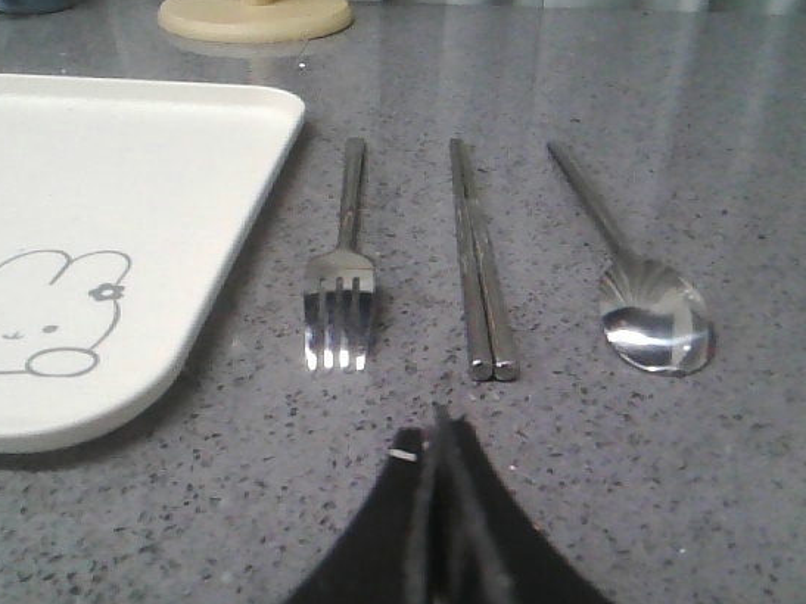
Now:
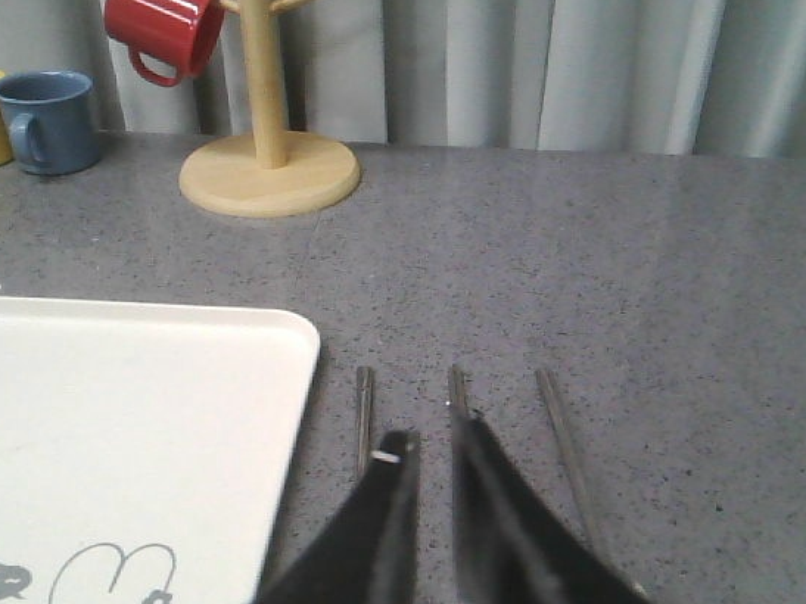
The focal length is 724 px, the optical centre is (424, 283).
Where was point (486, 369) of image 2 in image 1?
[492, 143]
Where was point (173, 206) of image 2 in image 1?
[149, 35]
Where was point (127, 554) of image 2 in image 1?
[74, 258]
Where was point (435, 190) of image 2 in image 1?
[434, 30]
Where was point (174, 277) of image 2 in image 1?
[146, 78]
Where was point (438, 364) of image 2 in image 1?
[438, 139]
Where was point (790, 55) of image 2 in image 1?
out of view
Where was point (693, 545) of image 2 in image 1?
[734, 262]
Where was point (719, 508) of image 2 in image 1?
[763, 237]
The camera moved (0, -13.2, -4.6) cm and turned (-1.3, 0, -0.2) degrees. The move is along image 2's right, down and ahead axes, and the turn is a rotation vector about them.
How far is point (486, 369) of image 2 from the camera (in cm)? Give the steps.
In image 1: (492, 143)
Lens distortion: small
Without the rotation = (492, 143) rotated by (1.3, 0, 0.2) degrees = (493, 126)
Disparity in y = 126 - 369 = -243 px
Pixels from centre = 126 - 283 = -157 px
Depth = (focal length · move down - pixels from centre · move ahead) / disparity = (724 · (-13.2) - (-157) · (-4.6)) / (-243) = (-9556.8 - 722.2) / (-243) = -10279 / (-243) = 42.3 cm
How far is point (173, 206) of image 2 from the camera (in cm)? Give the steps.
In image 1: (149, 35)
Lens distortion: small
Without the rotation = (149, 35) rotated by (1.3, 0, 0.2) degrees = (148, 16)
Disparity in y = 16 - 206 = -190 px
Pixels from centre = 16 - 283 = -267 px
Depth = (focal length · move down - pixels from centre · move ahead) / disparity = (724 · (-13.2) - (-267) · (-4.6)) / (-190) = (-9556.8 - 1228.2) / (-190) = -10785 / (-190) = 56.8 cm
